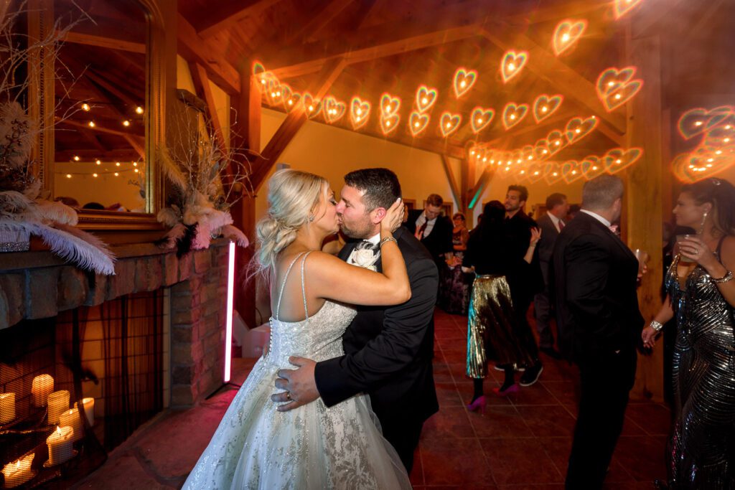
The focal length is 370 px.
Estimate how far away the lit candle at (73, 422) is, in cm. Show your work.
Opposite edges: (76, 406), (76, 440)
True size ≈ 20.9 cm
Size in the image = 440 − 406 = 34 px
Depth = focal length × true size ÷ size in the image = 370 × 20.9 ÷ 34 = 227.4 cm
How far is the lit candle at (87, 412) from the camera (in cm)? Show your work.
Opposite edges: (90, 397), (90, 426)
True size ≈ 20.2 cm
Size in the image = 426 − 397 = 29 px
Depth = focal length × true size ÷ size in the image = 370 × 20.2 ÷ 29 = 257.7 cm
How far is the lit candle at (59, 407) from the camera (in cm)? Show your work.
Opposite edges: (57, 390), (57, 424)
True size ≈ 20.0 cm
Size in the image = 424 − 390 = 34 px
Depth = focal length × true size ÷ size in the image = 370 × 20.0 ÷ 34 = 217.6 cm
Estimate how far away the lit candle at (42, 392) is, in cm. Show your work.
Opposite edges: (42, 374), (42, 406)
True size ≈ 19.3 cm
Size in the image = 406 − 374 = 32 px
Depth = focal length × true size ÷ size in the image = 370 × 19.3 ÷ 32 = 223.2 cm
